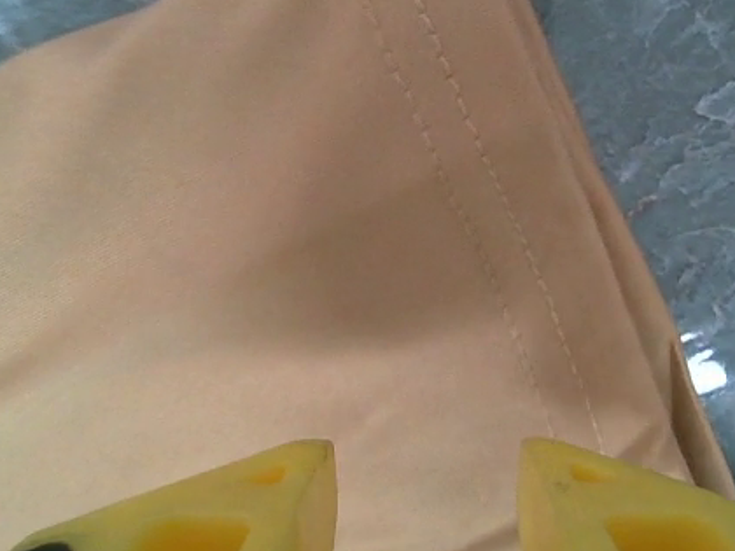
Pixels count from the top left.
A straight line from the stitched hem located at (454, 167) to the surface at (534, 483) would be 4 cm long.
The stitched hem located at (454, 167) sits 9 cm from the camera.
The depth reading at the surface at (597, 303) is 10 cm.
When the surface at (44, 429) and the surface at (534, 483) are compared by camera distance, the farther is the surface at (44, 429).
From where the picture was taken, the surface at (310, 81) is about 9 cm away.
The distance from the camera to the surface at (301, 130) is 9 cm.
